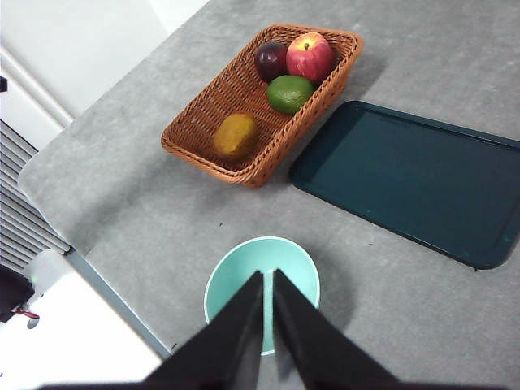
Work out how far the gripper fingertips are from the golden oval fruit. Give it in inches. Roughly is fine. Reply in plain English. The separation between the fingertips and the golden oval fruit measures 16 inches.
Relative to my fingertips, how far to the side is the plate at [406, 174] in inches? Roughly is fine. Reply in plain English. The left-right offset of the plate with respect to the end effector is 7 inches to the right.
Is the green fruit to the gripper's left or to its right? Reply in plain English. In the photo, the green fruit is found to the right of the gripper.
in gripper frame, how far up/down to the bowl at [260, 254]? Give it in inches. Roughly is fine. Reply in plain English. The TCP, moving up or down in the gripper's own frame to center on the bowl at [260, 254], needs to go 5 inches down.
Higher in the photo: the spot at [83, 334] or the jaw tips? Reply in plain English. In the photo, the jaw tips appear higher than the spot at [83, 334].
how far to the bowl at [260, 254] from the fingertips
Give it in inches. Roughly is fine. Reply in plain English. The bowl lies roughly 11 inches from the fingertips.
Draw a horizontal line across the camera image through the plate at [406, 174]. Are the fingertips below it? Yes.
